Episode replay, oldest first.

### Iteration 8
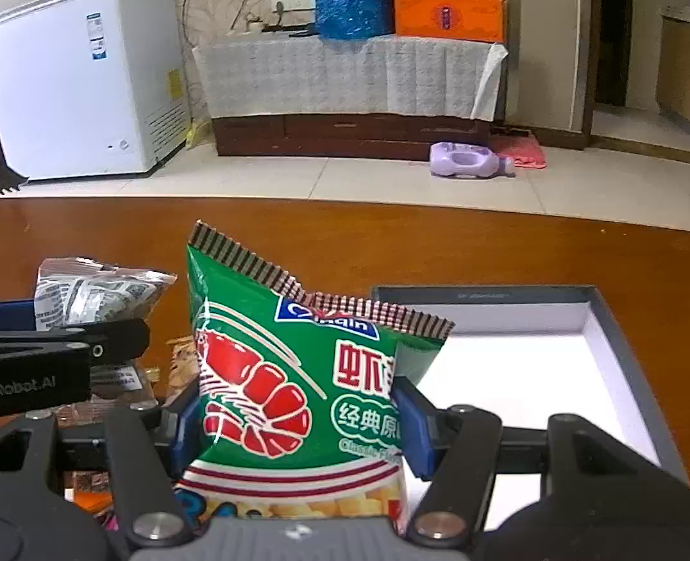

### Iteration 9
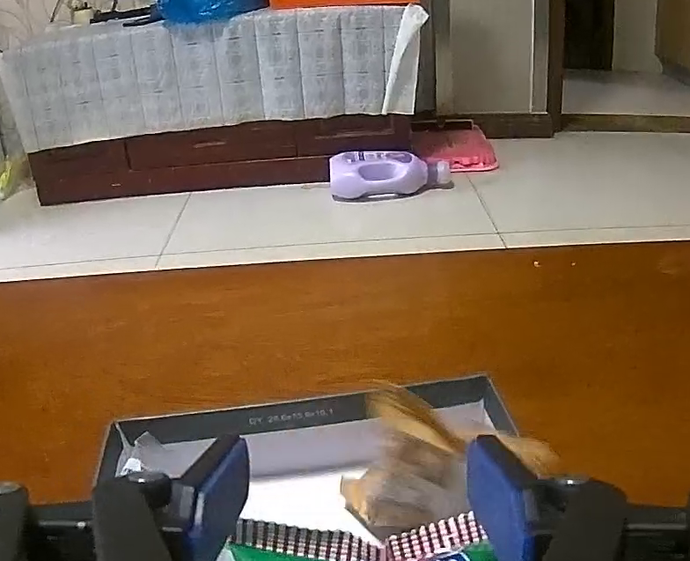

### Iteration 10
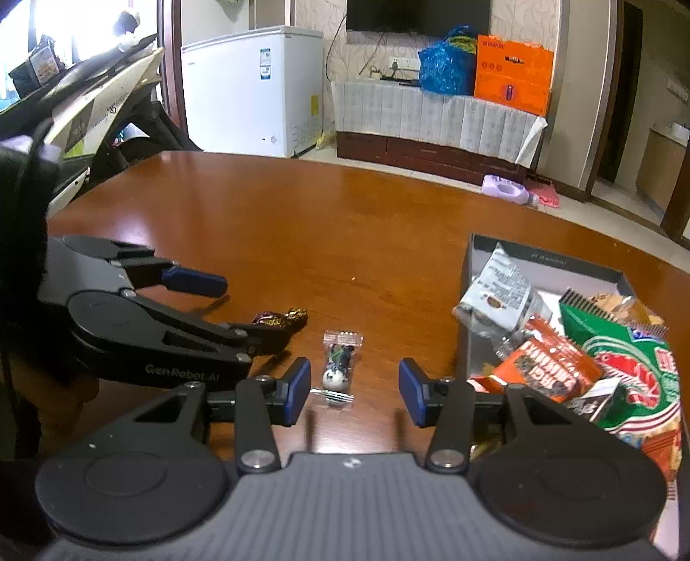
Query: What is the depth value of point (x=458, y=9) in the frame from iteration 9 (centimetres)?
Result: ~200.0 cm
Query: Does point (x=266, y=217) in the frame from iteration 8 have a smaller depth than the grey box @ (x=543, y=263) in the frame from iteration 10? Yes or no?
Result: no
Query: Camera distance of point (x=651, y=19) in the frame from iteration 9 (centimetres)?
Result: ~314.5 cm
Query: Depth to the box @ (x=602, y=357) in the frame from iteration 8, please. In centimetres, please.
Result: ~29.7 cm
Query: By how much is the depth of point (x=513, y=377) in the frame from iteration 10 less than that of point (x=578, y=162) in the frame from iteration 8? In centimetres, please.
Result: 175.9 cm
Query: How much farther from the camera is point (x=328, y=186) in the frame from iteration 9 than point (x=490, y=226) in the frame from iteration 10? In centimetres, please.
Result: 148.1 cm
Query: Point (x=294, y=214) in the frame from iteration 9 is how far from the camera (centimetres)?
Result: ~169.3 cm
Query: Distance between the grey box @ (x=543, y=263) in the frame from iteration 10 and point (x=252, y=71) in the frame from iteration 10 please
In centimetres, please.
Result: ~193.0 cm
